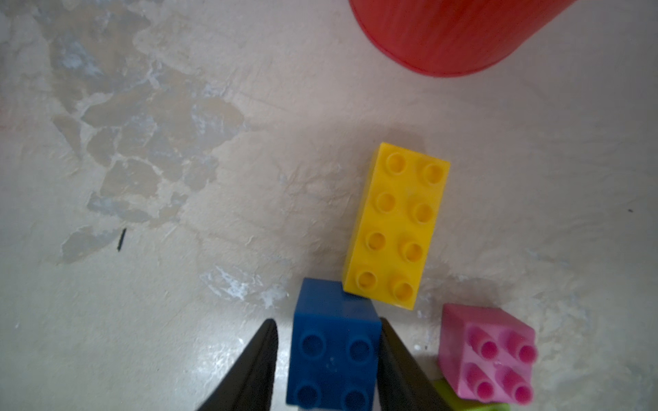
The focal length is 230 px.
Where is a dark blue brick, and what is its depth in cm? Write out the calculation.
Position in the image: (335, 356)
Opposite edges: (291, 342), (378, 350)
Apparent size = sqrt((378 - 291)^2 + (350 - 342)^2) = 87 px
Actual size: about 3.1 cm
Distance = focal length * actual size / apparent size = 230 * 3.1 / 87 = 8.2 cm
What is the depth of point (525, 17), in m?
0.084
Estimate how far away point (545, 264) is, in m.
0.122
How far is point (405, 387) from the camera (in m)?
0.062
